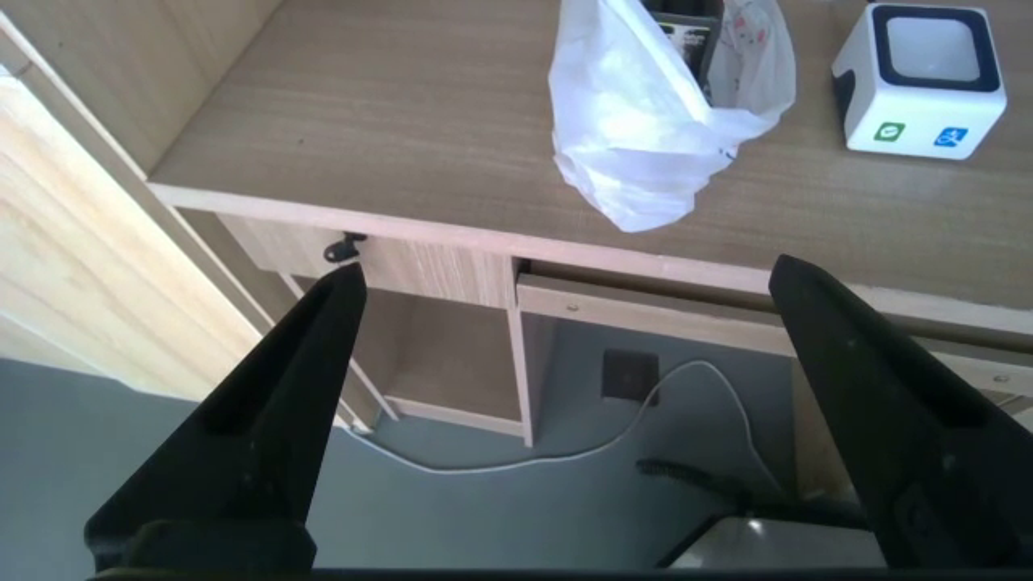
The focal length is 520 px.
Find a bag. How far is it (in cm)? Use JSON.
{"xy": [662, 113], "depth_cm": 32.2}
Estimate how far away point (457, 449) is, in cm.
105.6
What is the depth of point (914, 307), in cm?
39.2
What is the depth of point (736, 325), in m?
0.514
